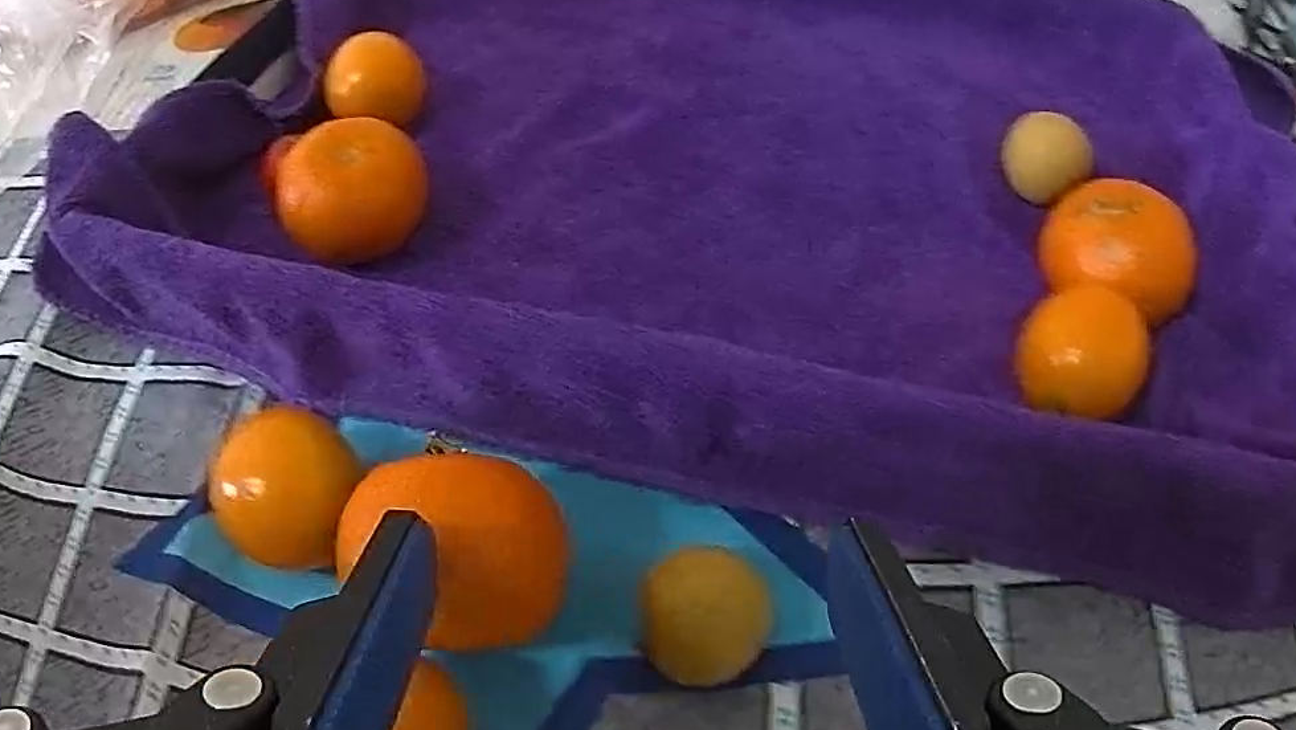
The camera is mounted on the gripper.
<question>Planning a pinch grasp on the small yellow fruit at (699,602): how wide is it? Tell me briefly.</question>
<answer>Just about 2.3 centimetres.</answer>
<question>In terms of distance to the camera, which is greater: the smaller orange at (1082,357) or the purple towel? Tell me briefly.</question>
<answer>The purple towel, it's more distant.</answer>
<question>From this vantage point, how far off is the small yellow fruit at (699,602)? Tell me briefly.</question>
<answer>Estimated at 13.5 centimetres.</answer>
